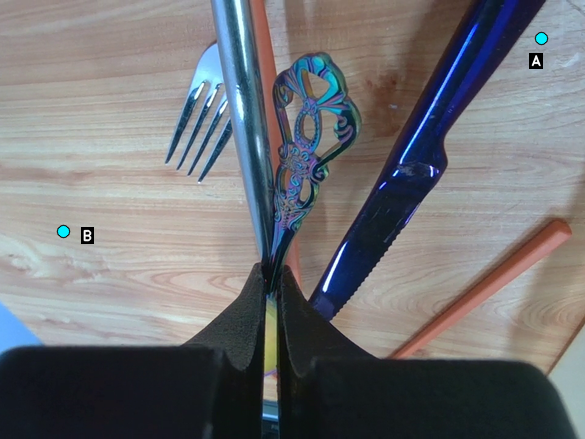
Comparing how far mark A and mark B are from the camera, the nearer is mark A.
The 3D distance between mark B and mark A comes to 255 mm.
